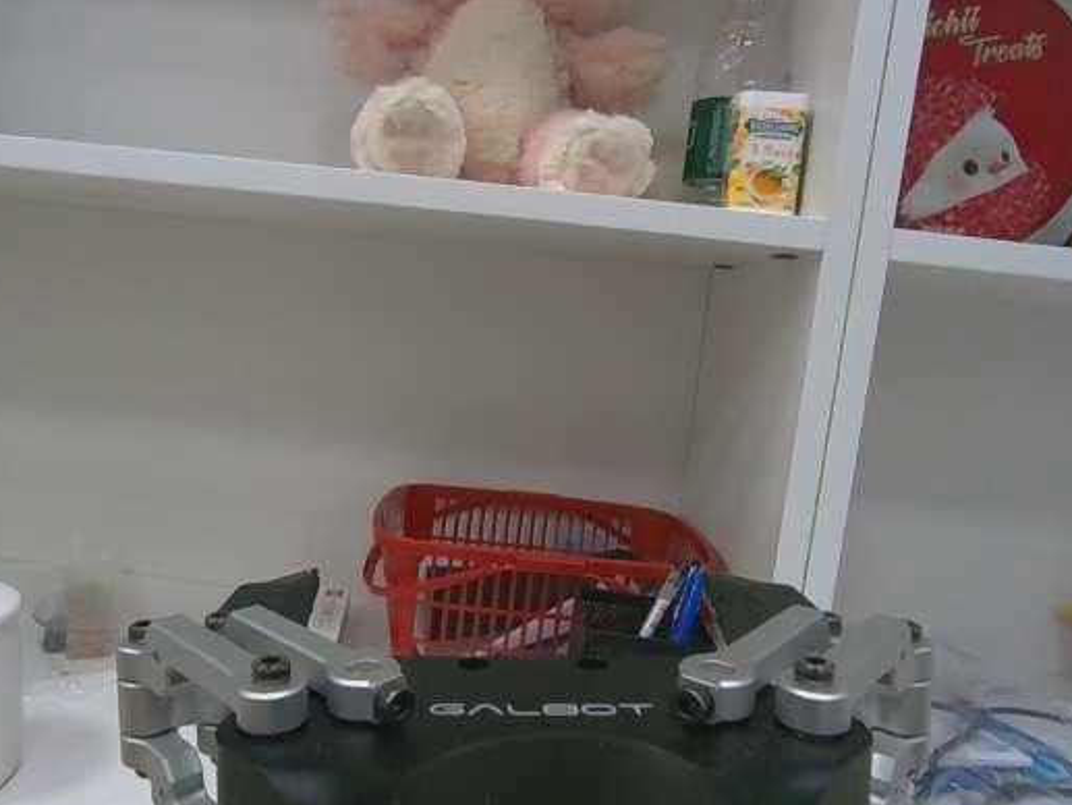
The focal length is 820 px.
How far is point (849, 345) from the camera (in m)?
0.46
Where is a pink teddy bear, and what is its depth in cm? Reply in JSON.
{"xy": [504, 73], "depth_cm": 55.0}
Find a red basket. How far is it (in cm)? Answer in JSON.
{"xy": [486, 569], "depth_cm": 53.1}
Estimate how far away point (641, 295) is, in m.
0.69
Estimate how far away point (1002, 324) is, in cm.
69.9
